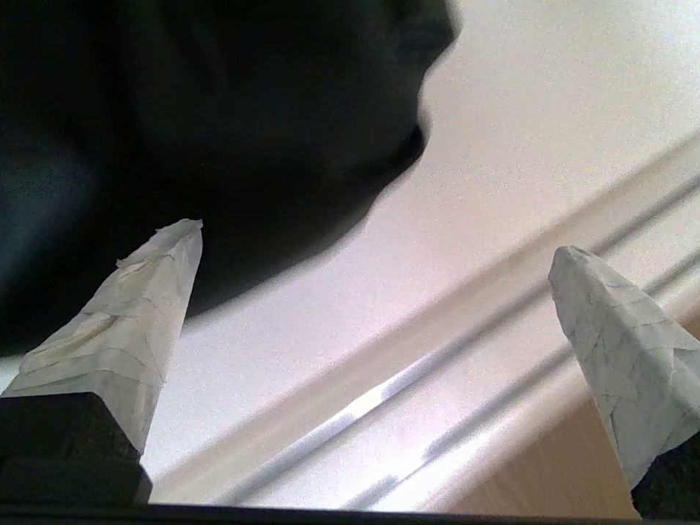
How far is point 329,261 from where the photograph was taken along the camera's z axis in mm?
244

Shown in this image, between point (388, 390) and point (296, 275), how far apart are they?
77mm

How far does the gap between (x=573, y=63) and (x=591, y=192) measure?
0.262ft

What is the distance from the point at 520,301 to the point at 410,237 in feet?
0.251

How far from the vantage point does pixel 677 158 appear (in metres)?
0.315

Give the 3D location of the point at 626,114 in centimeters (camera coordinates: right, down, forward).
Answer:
(17.4, -9.4, 30.4)

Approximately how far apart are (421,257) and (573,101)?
0.140 m

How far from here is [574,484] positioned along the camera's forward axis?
0.352 m

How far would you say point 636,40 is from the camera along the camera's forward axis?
30.9 cm

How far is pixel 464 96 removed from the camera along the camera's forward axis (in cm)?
27.1

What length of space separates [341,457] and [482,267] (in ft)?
0.419

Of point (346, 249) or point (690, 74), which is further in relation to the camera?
point (690, 74)

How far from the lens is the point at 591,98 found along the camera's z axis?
0.973ft

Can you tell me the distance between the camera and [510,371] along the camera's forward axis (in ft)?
0.884

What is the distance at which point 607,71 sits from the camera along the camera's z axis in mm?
301

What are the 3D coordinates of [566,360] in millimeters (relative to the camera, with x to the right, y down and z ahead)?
(127, 57, 279)

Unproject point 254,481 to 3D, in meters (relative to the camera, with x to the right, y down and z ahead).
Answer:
(-0.047, 0.106, 0.226)

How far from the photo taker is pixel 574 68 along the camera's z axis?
29.4cm

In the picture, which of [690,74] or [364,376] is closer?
[364,376]
